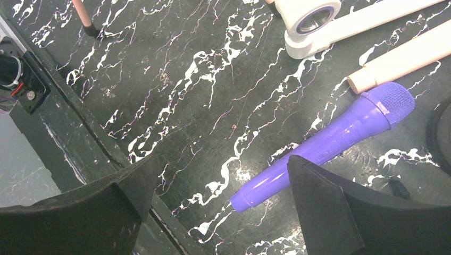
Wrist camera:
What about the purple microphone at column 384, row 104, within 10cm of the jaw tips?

No.

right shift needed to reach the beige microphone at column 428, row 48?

Yes.

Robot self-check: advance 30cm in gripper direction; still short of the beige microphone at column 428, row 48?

No.

